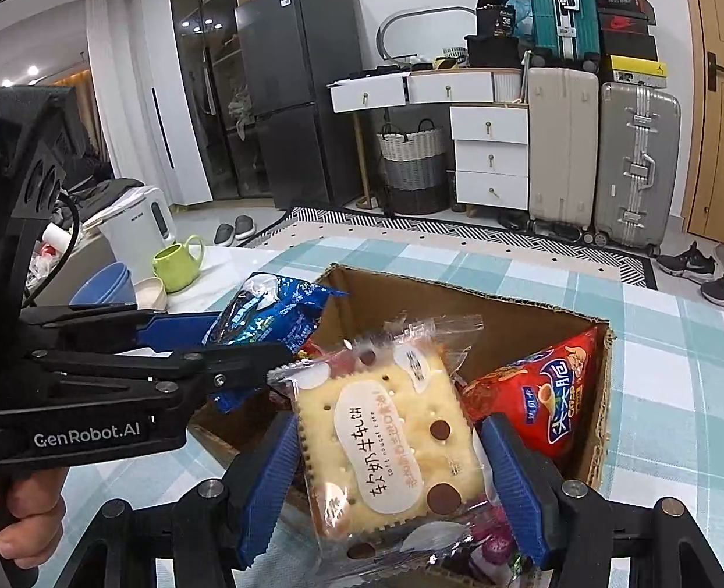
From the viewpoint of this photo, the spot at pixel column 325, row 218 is 2321 mm away.
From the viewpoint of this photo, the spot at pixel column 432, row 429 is 107 mm away.
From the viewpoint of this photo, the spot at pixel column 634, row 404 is 249 mm away.
